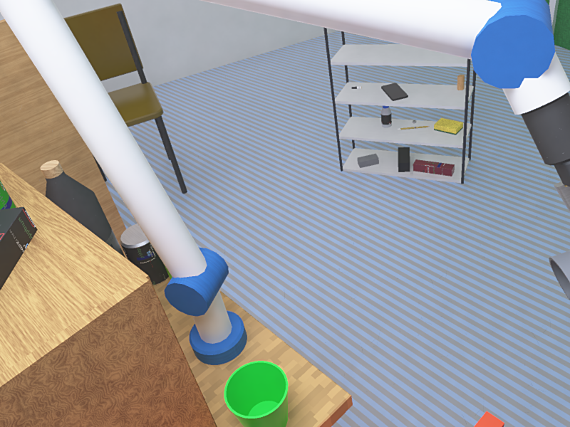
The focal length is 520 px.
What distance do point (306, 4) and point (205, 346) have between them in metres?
0.564

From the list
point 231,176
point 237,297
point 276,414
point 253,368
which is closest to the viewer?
point 276,414

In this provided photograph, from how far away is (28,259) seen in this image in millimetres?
609

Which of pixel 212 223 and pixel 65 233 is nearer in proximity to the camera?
pixel 65 233

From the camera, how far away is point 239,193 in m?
2.536

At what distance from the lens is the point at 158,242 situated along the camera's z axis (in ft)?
2.374

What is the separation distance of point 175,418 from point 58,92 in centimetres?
42.2

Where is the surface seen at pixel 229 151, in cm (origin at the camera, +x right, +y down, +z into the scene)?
(-31.1, -34.6, 287.9)

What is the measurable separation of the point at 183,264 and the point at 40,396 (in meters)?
0.284

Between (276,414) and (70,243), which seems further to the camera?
(276,414)

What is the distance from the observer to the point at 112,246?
93.1cm

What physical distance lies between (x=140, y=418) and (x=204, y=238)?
1.714 m

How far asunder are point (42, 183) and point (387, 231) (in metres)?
1.376

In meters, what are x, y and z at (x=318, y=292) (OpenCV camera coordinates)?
(0.124, 0.296, 1.933)

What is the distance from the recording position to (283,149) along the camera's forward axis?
2.794 m

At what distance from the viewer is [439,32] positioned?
0.492m

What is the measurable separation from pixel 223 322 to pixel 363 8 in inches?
20.99

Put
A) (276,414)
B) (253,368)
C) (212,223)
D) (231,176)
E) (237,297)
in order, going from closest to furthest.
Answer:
1. (276,414)
2. (253,368)
3. (237,297)
4. (212,223)
5. (231,176)

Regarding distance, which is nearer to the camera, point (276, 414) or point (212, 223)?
point (276, 414)

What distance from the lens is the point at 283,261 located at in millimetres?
2098

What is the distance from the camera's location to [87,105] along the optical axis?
614 mm

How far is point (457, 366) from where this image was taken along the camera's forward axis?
1595mm

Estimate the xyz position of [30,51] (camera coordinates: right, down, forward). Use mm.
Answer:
(-284, -181, 580)
